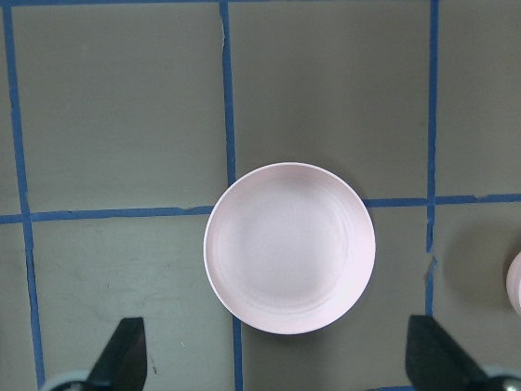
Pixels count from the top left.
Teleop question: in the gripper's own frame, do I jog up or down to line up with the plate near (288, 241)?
Down.
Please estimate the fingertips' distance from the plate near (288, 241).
About 36.5 centimeters.
